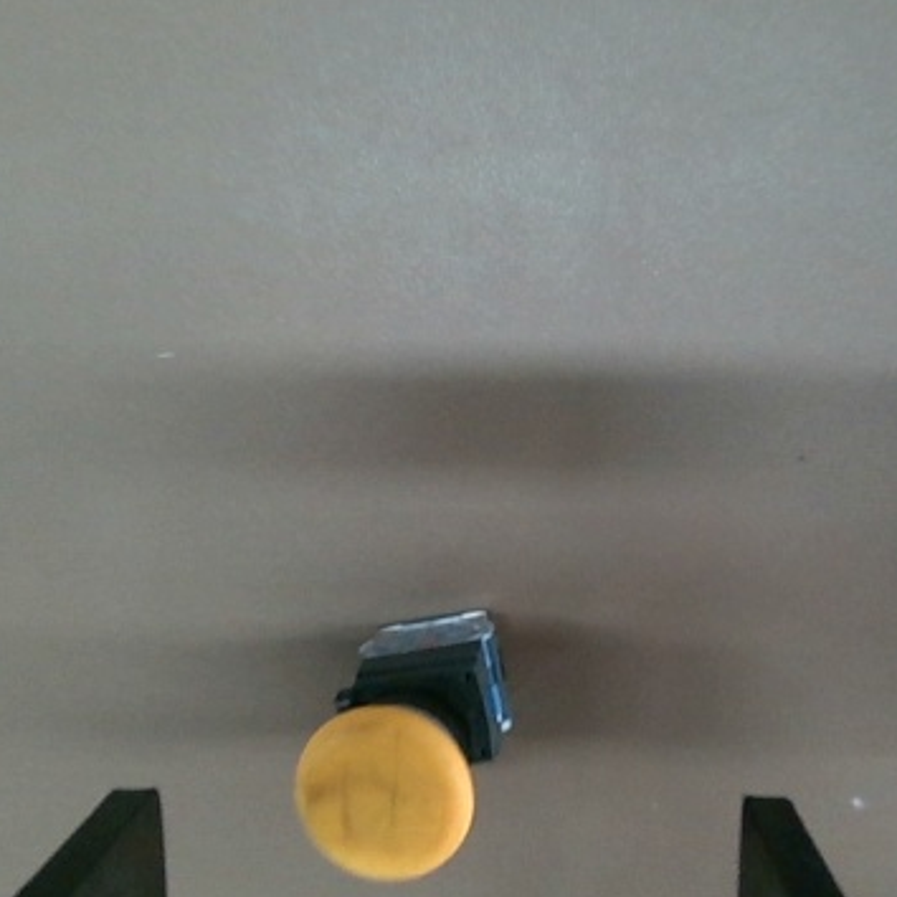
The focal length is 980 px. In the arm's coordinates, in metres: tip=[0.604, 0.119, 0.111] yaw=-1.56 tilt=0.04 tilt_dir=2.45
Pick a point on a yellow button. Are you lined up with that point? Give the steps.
Yellow button: pixel (381, 776)
Spot straight below the gripper: (491, 631)
Gap right in the picture ≈ -0.021 m
Gap up in the picture ≈ -0.013 m
Picture right, in the arm's axes = (cos(yaw), sin(yaw)) = (cos(-1.56), sin(-1.56)) = (0.011, -1.000)
Picture up, in the arm's axes = (-sin(yaw), cos(yaw)) = (1.000, 0.011)
Move = gap right * picture right + gap up * picture up = -0.021 * (0.011, -1.000) + (-0.013) * (1.000, 0.011) = (-0.013, 0.021) m
Target = tip + move = (0.604, 0.119) + (-0.013, 0.021) = (0.591, 0.140) m
Length of the move = sqrt((-0.013)^2 + 0.021^2) = 0.025 m
Lined up (within 0.02 m)? 0.025 >= 0.02, so no
